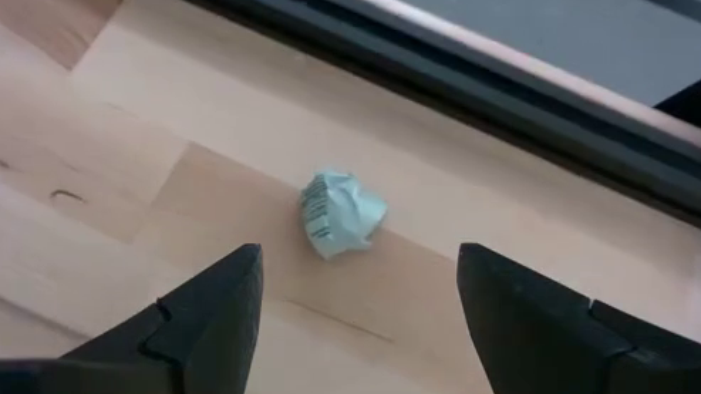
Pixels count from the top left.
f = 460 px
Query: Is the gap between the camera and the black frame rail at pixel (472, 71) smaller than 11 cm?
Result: Nope.
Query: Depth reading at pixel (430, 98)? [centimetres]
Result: It's 18.6 cm away.
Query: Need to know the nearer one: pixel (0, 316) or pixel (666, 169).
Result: That would be pixel (0, 316).
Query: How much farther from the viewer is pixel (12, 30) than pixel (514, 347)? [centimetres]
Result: Roughly 8.8 cm.
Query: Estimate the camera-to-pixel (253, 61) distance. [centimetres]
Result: 18.3 cm.
